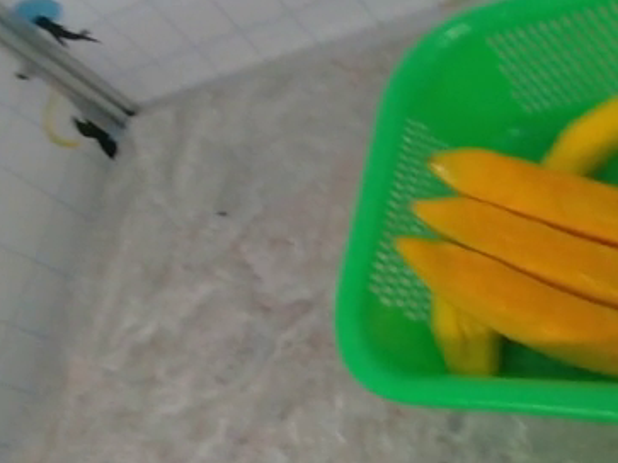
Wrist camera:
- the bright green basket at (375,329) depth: 40.1 cm.
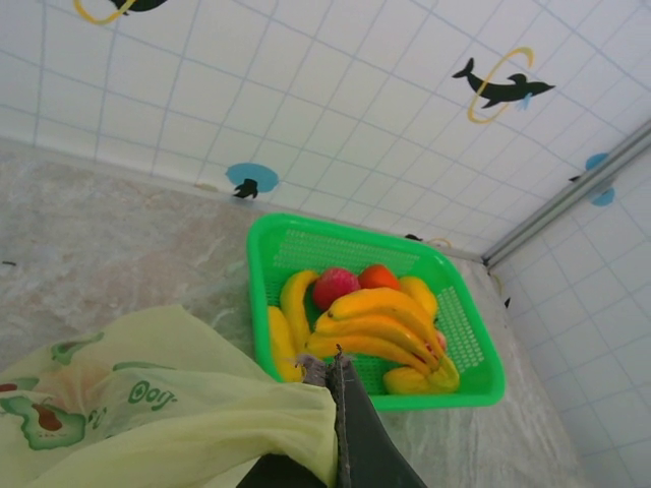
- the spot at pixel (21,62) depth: 47.0 cm.
